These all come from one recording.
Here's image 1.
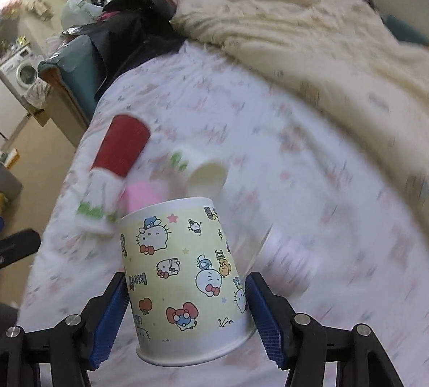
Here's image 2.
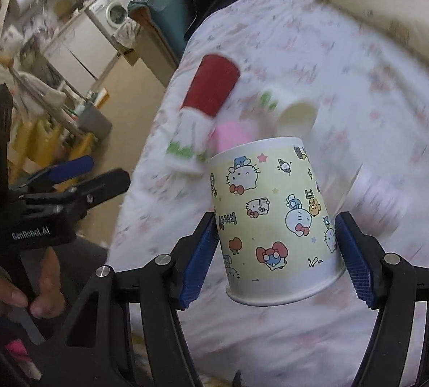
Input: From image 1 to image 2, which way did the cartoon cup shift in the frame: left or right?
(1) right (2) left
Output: (1)
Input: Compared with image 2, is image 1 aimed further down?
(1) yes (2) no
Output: (2)
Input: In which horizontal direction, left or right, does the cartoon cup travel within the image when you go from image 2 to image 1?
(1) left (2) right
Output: (1)
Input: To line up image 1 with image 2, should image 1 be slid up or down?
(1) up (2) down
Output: (1)
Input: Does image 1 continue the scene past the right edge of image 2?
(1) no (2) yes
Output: (2)
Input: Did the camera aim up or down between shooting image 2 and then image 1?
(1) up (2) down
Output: (1)
